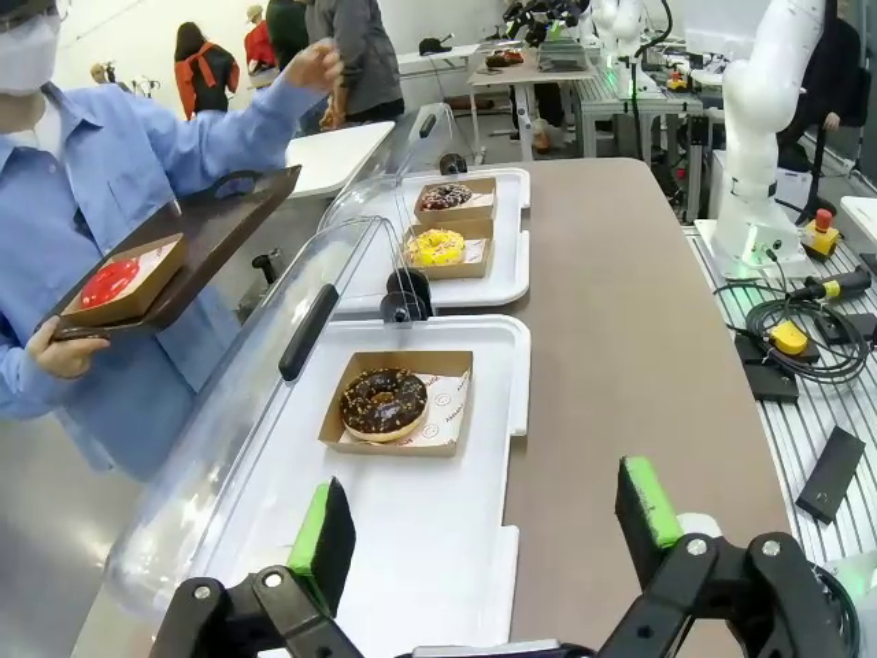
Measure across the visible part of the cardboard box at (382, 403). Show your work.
True span ≈ 14.5 cm
Edges: (330, 403), (467, 403)
Span in pixels = 467 − 330 = 137 px
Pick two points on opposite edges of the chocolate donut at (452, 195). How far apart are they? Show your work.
True span ≈ 8.9 cm
Edges: (422, 202), (470, 190)
Span in pixels = √((470 − 422)² + (202 − 190)²) = 49 px
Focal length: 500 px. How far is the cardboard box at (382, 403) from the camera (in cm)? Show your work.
Distance = focal length × true span ÷ span in pixels = 500 × 14.5 ÷ 137 = 52.9 cm
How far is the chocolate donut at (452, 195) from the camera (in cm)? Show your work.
Distance = focal length × true span ÷ span in pixels = 500 × 8.9 ÷ 49 = 90.8 cm
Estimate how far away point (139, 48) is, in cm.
328.2
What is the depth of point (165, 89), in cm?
358.5
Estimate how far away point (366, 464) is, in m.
0.479
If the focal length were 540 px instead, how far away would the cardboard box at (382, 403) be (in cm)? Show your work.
Distance = focal length × true span ÷ span in pixels = 540 × 14.5 ÷ 137 = 57.2 cm
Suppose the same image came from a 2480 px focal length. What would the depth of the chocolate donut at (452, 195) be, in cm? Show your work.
Distance = focal length × true span ÷ span in pixels = 2480 × 8.9 ÷ 49 = 450.4 cm
